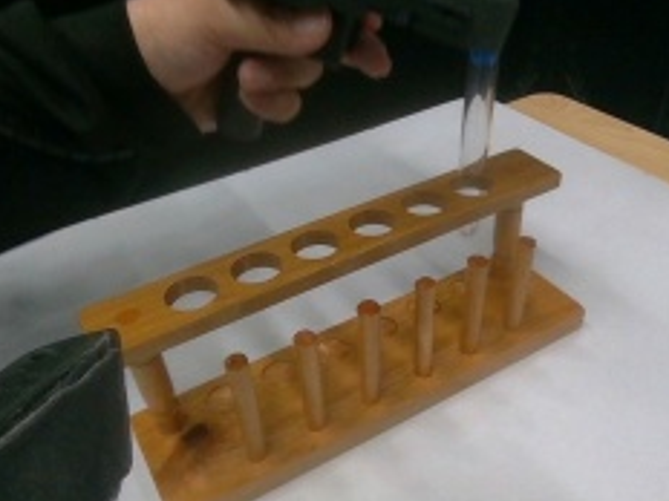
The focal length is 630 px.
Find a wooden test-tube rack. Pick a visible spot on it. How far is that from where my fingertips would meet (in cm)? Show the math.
Where the fingertips would meet: pixel (417, 355), depth ≈ 11.2 cm
Wooden test-tube rack: pixel (235, 436), depth ≈ 29.3 cm
Ahead = object depth - fingertip depth = 29.3 - 11.2 = 18.1 cm
Right of the fingertips ≈ -7.1 cm
Down from the fingertips ≈ 4.8 cm
Distance = √(ahead² + right² + down²) = √(18.1² + (-7.1)² + 4.8²) = 20.0 cm
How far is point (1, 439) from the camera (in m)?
0.061
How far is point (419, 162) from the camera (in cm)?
51.6
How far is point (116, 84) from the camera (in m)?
0.302
